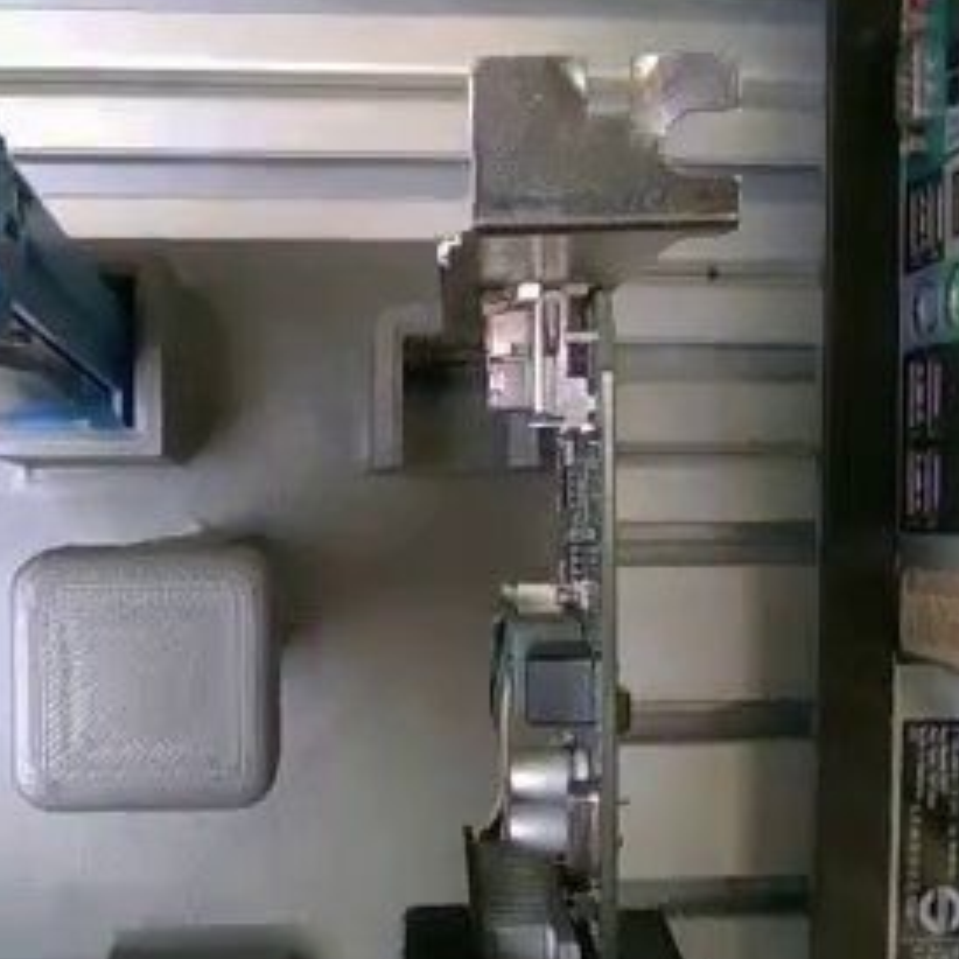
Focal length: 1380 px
Before I do anything, I need to know how wide the grey square block seen at (141, 649) is. Answer in inches. A rough figure will do. 1
What distance separates the grey square block seen at (141, 649) from the camera? Answer in inches. A rough figure will do. 6
